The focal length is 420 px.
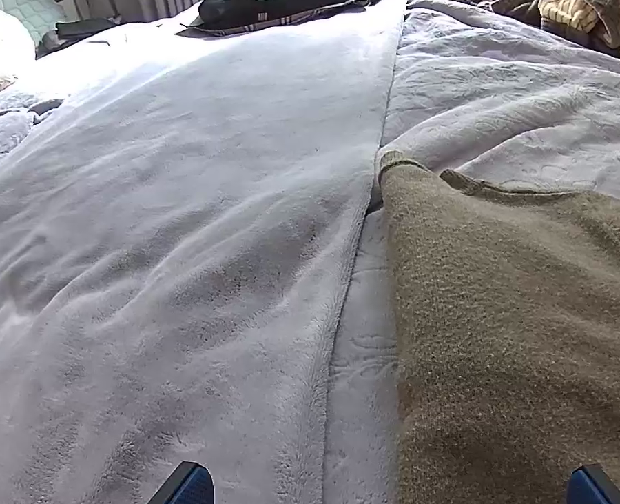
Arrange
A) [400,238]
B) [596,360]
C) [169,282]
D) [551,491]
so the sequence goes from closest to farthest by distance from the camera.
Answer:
1. [551,491]
2. [596,360]
3. [400,238]
4. [169,282]

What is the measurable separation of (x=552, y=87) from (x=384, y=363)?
1.493ft

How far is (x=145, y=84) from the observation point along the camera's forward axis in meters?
0.553

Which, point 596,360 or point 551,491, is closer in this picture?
point 551,491

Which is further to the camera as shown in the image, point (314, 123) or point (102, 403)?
point (314, 123)

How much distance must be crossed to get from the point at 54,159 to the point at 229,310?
0.356 meters

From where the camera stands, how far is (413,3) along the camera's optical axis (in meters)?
0.787

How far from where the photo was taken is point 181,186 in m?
0.360

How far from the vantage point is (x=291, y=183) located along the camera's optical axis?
1.116 feet

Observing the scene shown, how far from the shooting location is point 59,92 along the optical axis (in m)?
0.811

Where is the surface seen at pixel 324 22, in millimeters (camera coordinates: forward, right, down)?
(721, 9, -434)

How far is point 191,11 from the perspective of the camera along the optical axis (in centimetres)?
96.8

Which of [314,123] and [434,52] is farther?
[434,52]

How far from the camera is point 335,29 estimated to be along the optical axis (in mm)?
681

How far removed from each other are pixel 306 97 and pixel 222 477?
0.414 meters

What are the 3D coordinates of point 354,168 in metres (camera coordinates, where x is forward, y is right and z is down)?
(0.343, 0.034, -0.068)

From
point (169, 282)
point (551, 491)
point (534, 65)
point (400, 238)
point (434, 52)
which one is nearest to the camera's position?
point (551, 491)

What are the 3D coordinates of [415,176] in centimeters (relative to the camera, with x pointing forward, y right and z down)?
(27.0, 6.6, -5.0)

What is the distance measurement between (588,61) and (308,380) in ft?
2.163

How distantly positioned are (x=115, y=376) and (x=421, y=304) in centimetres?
16.7

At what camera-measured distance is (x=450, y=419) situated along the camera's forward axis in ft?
0.461

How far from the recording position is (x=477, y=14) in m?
0.705

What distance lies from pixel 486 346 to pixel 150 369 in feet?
0.570
